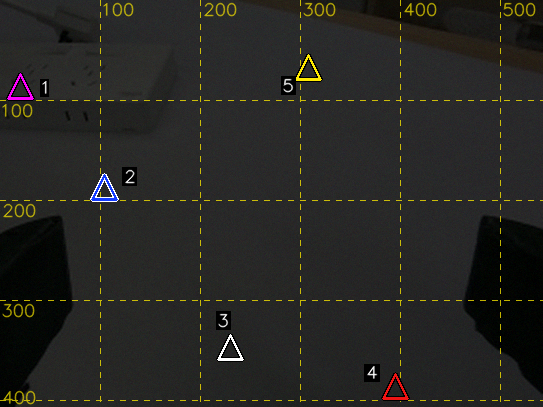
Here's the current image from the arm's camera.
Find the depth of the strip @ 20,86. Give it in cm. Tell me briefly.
I'd estimate 27 centimetres.
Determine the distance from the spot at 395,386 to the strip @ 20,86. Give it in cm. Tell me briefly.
Around 28 centimetres.
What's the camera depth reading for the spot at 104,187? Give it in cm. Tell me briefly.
The depth is 23 centimetres.
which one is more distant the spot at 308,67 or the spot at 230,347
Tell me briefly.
The spot at 308,67, it's more distant.
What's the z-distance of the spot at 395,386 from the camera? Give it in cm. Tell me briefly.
It's 16 centimetres away.
